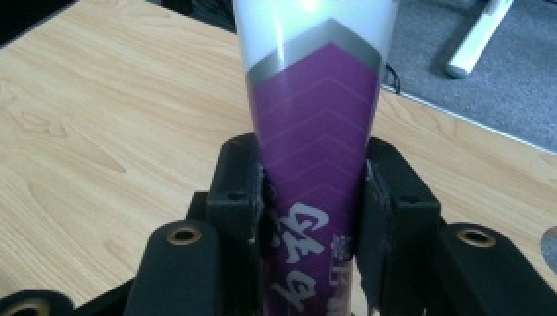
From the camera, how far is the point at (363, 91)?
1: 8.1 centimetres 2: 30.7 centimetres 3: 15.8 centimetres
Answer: 1
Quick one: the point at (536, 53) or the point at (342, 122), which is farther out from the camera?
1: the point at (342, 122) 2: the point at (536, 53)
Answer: 2
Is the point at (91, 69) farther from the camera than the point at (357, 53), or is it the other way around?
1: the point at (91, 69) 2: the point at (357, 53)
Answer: 1
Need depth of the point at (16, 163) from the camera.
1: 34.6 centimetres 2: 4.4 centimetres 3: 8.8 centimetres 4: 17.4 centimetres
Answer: 1
